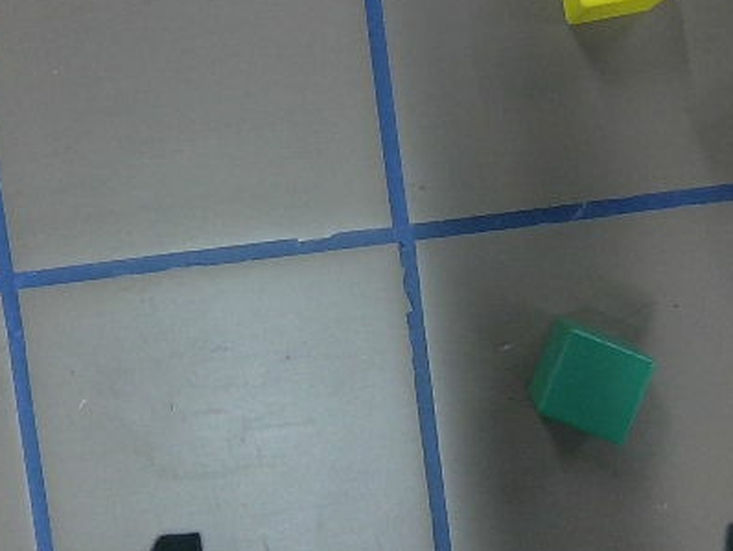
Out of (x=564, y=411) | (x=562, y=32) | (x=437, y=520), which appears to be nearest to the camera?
(x=564, y=411)

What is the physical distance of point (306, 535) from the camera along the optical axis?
0.522m

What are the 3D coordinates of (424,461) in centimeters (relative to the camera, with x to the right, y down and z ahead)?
(3.5, 11.1, 51.3)

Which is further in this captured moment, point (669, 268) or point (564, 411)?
point (669, 268)

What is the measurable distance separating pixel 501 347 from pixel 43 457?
28.4 centimetres

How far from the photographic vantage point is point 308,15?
492 millimetres

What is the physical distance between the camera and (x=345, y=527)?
0.520 meters

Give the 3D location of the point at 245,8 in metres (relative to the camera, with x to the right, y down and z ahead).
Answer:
(-0.070, -0.156, 0.494)

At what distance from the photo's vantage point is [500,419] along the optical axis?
0.508 meters

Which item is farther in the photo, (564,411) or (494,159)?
(494,159)

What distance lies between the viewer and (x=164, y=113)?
50.3 cm

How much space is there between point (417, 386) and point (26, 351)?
0.235 meters

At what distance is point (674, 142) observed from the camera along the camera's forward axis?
487 mm

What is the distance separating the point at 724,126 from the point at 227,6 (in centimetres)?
29.6

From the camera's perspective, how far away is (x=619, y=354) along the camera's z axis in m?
0.448

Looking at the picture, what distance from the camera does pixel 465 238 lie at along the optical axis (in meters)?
0.499

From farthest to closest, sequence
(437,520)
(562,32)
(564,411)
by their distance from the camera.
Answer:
(437,520)
(562,32)
(564,411)

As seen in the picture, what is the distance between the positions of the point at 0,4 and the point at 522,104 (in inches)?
12.25

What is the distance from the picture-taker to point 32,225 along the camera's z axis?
1.686 feet

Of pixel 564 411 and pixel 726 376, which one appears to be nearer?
pixel 564 411

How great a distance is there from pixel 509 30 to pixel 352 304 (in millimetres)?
184

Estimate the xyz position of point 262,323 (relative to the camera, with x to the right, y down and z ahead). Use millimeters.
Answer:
(-62, 28, 511)
